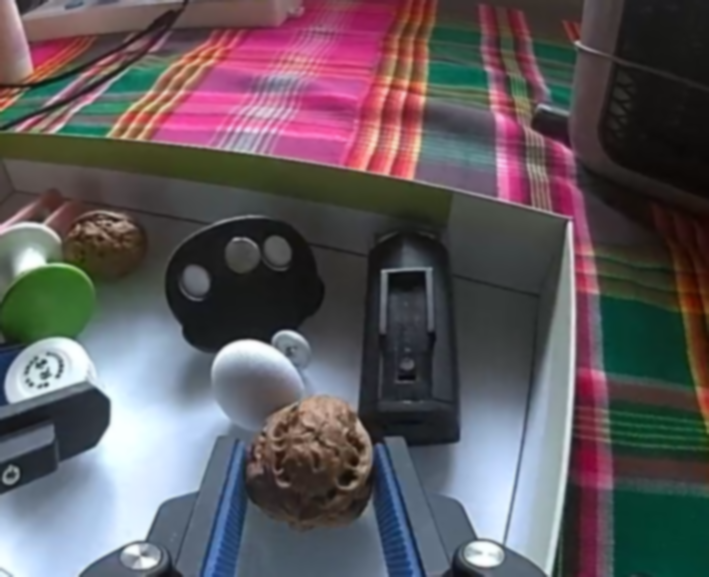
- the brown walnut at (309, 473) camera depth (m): 0.101
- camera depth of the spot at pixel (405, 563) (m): 0.079
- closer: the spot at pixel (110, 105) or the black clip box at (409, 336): black clip box at (409, 336)
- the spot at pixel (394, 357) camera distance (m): 0.135
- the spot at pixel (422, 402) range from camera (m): 0.125
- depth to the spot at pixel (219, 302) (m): 0.149
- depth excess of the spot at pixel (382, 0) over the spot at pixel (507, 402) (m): 0.268
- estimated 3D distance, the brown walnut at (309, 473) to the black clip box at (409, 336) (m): 0.050
